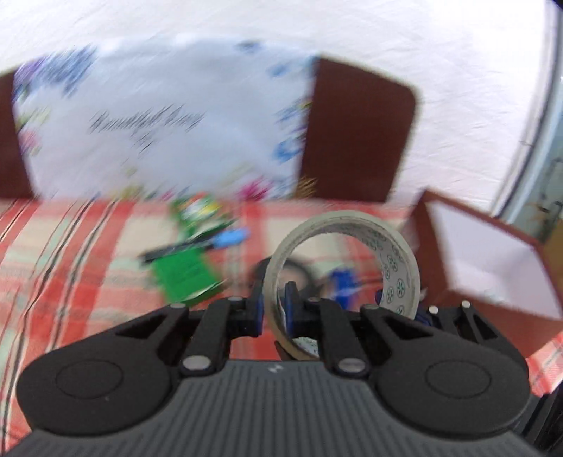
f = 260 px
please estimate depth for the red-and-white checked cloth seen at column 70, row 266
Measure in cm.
Approximately 23.6cm.
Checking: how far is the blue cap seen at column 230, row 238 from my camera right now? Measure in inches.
Approximately 12.2in.
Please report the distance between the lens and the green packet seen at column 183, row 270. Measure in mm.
Maybe 252mm.
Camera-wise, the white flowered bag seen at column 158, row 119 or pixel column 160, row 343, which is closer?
Pixel column 160, row 343 sits closer.
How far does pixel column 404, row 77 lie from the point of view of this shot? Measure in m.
I'd say 0.342m.
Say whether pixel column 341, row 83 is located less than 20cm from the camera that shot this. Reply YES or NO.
NO
